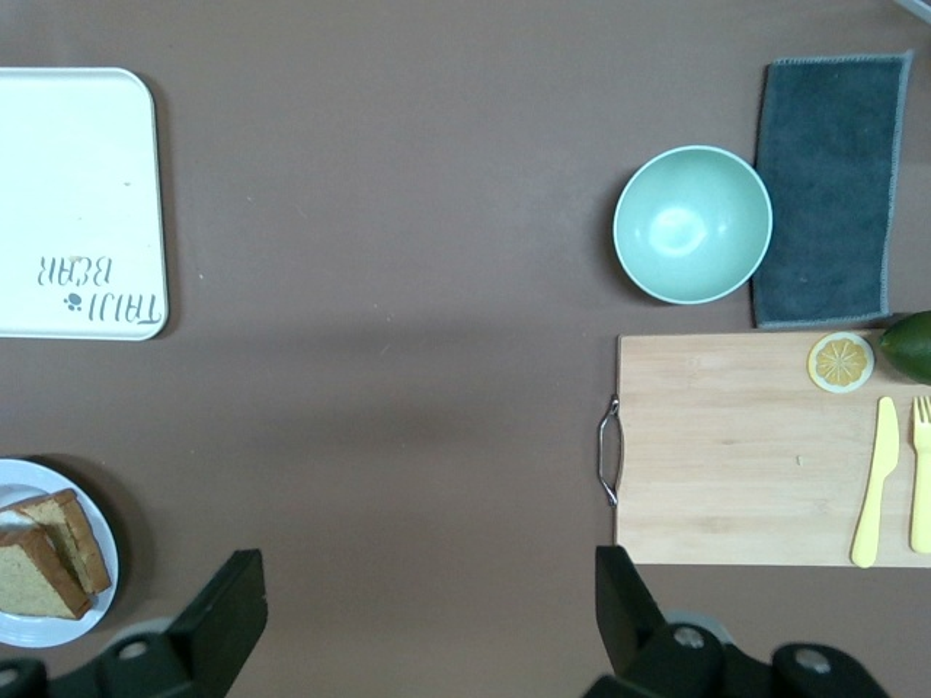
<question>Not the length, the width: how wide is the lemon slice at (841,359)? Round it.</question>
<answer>6 centimeters.</answer>
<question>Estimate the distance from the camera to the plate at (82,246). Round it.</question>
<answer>58 centimeters.</answer>
